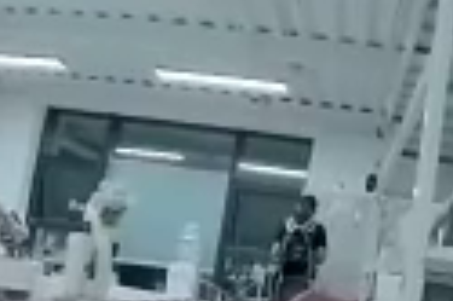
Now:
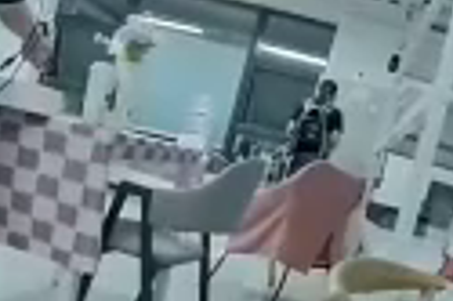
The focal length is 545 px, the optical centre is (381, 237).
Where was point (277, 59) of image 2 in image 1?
[258, 178]
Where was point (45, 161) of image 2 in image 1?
out of view
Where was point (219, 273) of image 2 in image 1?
out of view
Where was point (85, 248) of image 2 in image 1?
out of view
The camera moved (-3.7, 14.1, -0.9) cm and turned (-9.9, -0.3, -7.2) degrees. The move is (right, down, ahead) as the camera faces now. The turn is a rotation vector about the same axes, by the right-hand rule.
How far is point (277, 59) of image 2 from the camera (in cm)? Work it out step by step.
In image 1: (258, 178)
Lens distortion: too large to triangulate
Estimated depth ≈ 485.8 cm
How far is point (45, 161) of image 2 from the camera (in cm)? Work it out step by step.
In image 1: out of view, so can't triangulate
Estimated depth ≈ 152.7 cm
